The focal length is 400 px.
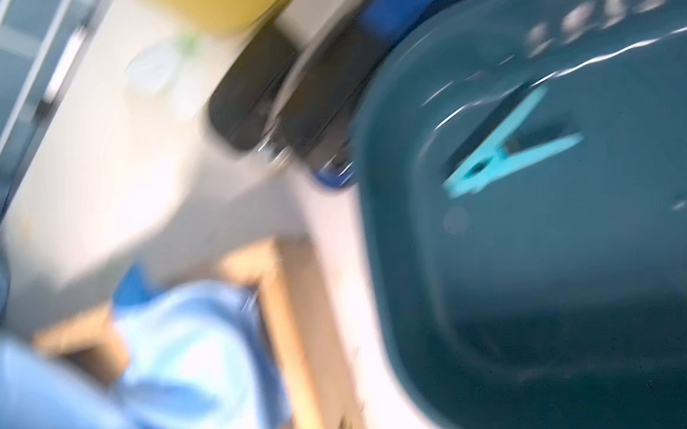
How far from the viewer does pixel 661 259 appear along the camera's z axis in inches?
7.79

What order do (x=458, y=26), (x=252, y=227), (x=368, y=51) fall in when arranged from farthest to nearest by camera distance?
(x=252, y=227) → (x=368, y=51) → (x=458, y=26)

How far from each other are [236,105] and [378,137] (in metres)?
0.079

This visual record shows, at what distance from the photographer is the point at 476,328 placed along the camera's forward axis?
0.714ft

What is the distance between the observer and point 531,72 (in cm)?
21.6

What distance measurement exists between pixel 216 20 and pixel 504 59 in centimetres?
14.4

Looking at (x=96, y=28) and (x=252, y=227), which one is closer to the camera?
(x=252, y=227)

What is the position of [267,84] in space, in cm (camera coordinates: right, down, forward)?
(-4.1, -6.1, 21.4)

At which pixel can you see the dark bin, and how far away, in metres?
(639, 310), 0.197 metres

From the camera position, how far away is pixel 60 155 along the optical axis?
36.0cm

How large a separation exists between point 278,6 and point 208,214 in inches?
5.41

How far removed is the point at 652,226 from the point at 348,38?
0.159 m

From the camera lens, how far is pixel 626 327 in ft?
0.649

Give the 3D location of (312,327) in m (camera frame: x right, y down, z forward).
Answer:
(-0.018, 0.060, 0.217)

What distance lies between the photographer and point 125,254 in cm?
31.9

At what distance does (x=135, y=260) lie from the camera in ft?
1.030

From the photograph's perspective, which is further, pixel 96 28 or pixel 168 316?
pixel 96 28

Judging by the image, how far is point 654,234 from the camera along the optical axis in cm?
20.0
